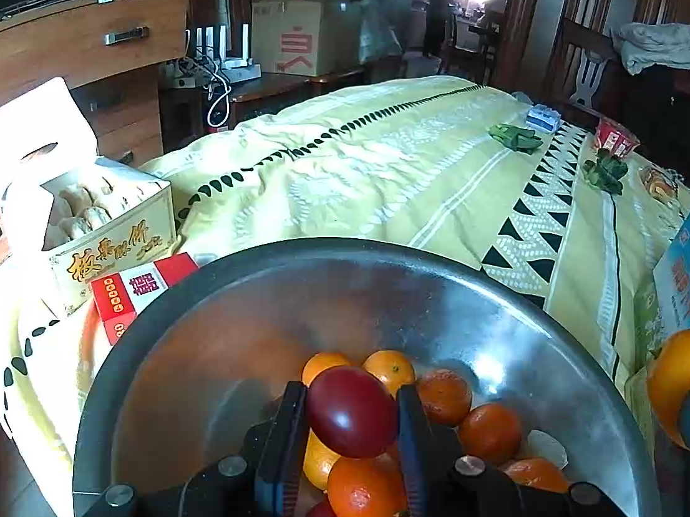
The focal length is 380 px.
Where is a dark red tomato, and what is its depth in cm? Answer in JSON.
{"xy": [352, 411], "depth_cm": 10.1}
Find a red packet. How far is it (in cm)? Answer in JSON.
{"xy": [140, 294], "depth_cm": 23.6}
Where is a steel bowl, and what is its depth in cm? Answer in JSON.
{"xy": [483, 319], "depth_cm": 25.5}
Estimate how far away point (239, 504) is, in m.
0.07
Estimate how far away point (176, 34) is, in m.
0.68
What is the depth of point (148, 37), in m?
0.62
